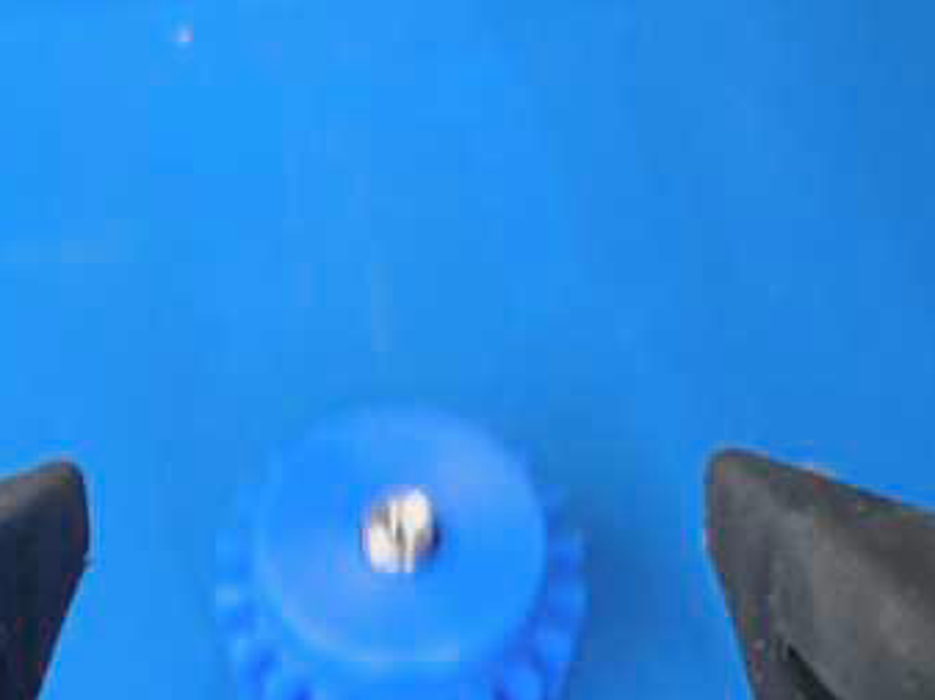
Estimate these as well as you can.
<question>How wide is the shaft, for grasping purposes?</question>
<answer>Maybe 12 millimetres.</answer>
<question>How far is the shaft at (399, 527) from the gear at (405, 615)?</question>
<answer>Estimated: 15 millimetres.</answer>
